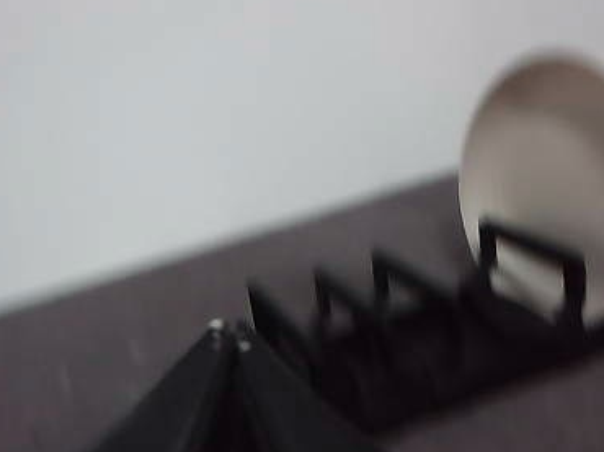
<question>Is pixel column 464, row 260 nearer to the camera than pixel column 310, row 350, or the other way round? Reply in plain English.</question>
<answer>Pixel column 310, row 350 is nearer the lens.</answer>
<question>How much distance separates the camera from pixel column 265, row 216 in mm? Reply in plain English.</question>
<answer>It's roughly 881 mm from the lens.</answer>
<question>Find how much deeper pixel column 235, row 307 is than pixel column 549, row 137 in this image. Give it in mm. Reply in plain English.</question>
<answer>I'd say 120 mm.</answer>
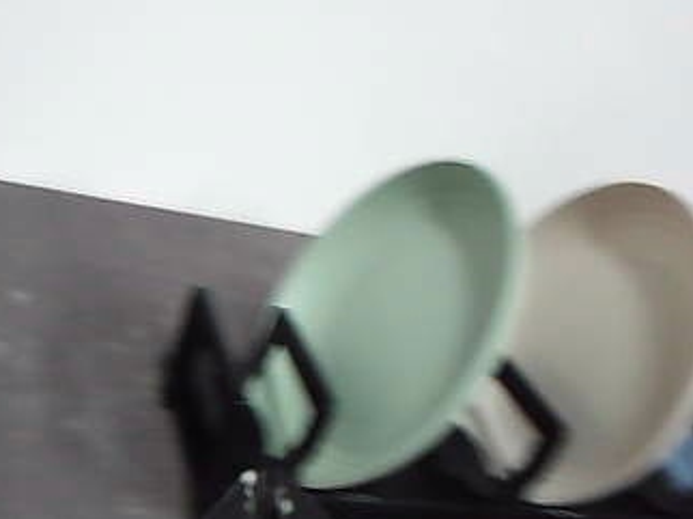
<question>Is pixel column 633, row 487 nearer to the camera than pixel column 371, row 61, or the other way round? Reply in plain English.</question>
<answer>Pixel column 633, row 487 is nearer the lens.</answer>
<question>How much distance separates the camera from pixel column 500, row 147 in mm? Reply in plain English.</question>
<answer>It's roughly 939 mm from the lens.</answer>
<question>Find how much deeper pixel column 485, row 136 is than pixel column 532, row 265 in this image. Give it in mm. Reply in plain English.</question>
<answer>I'd say 276 mm.</answer>
